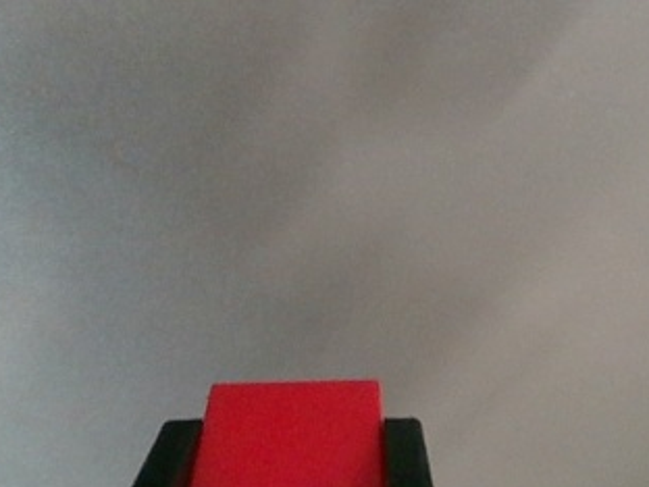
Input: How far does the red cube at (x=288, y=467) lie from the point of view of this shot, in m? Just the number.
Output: 0.148
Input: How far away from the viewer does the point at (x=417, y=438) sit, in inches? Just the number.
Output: 6.0
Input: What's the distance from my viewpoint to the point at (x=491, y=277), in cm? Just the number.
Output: 27.2
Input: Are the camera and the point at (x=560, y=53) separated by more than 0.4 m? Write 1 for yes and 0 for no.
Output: 0
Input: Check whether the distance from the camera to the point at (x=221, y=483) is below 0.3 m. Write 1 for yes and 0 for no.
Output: 1
